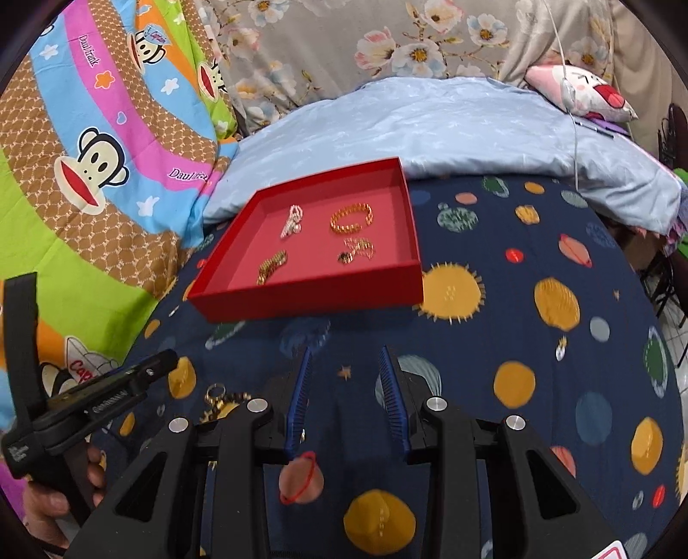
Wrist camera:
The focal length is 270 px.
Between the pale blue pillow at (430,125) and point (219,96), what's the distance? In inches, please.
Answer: Around 31.9 in, point to point.
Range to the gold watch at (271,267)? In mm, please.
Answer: Maybe 314 mm.
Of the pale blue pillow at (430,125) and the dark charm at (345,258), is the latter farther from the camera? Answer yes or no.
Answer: no
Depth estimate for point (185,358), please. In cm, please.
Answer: Looks like 25.1 cm.
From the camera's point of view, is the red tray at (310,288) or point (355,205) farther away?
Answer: Probably point (355,205).
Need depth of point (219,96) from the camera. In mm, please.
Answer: 736 mm or so.
